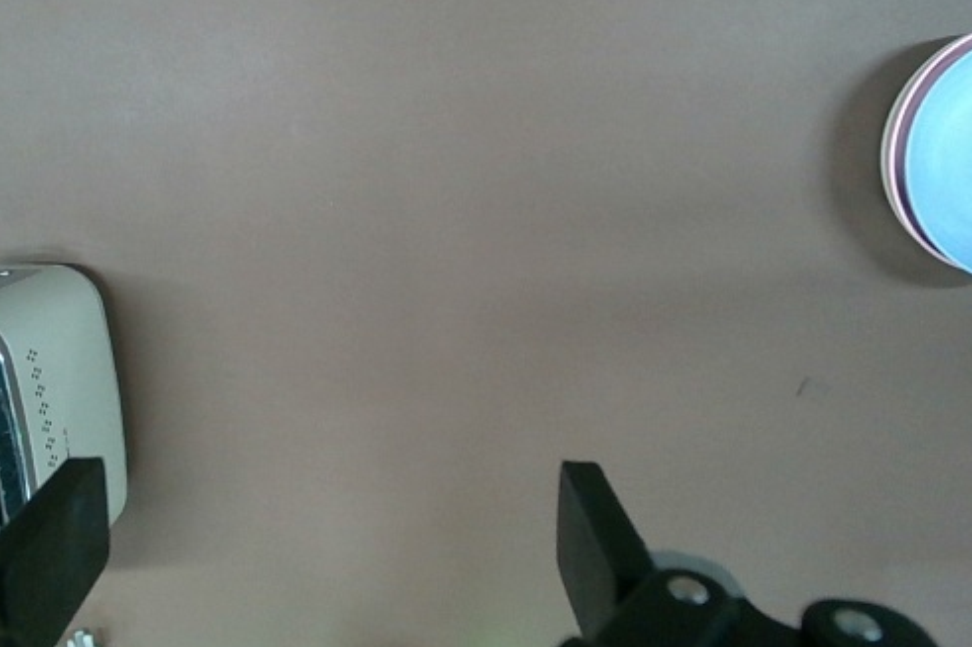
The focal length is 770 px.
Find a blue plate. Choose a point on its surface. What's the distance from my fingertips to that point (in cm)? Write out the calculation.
Where the fingertips would meet: at (332, 508), depth ≈ 16.4 cm
Blue plate: at (957, 145), depth ≈ 61.2 cm
Ahead = object depth − fingertip depth = 61.2 − 16.4 = 44.8 cm
Right of the fingertips ≈ 47.4 cm
Down from the fingertips ≈ -12.1 cm
Straight-line distance = √(ahead² + right² + down²) = √(44.8² + 47.4² + (-12.1)²) = 66.3 cm
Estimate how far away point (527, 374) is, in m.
0.677
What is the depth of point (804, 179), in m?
0.646
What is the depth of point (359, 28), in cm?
64.4
